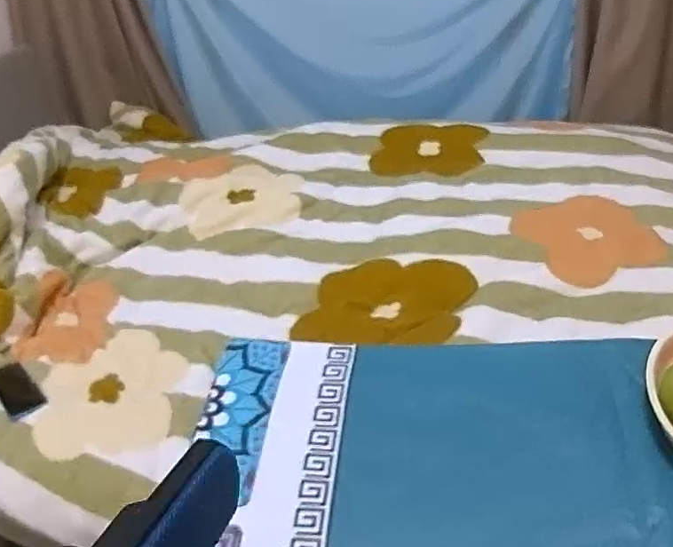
The direct distance between the bowl at <661, 407> and the black phone at <17, 391> works out to 89 cm.
Relative to the camera, the black phone at <17, 391> sits at a depth of 78 cm.
For the bowl at <661, 407> versus the surface at <387, 179>, closer to the camera is the bowl at <661, 407>.
Taking depth into account, the surface at <325, 48> and the surface at <597, 241> are 103 cm apart.
The distance from the camera to the surface at <325, 48> is 155 cm.
Seen from the camera, the surface at <184, 242> lies at a depth of 106 cm.
Of the surface at <442, 40> and the surface at <597, 241>, the one in front from the camera's view is the surface at <597, 241>.
The estimated depth of the surface at <198, 186> from the camera is 118 cm.
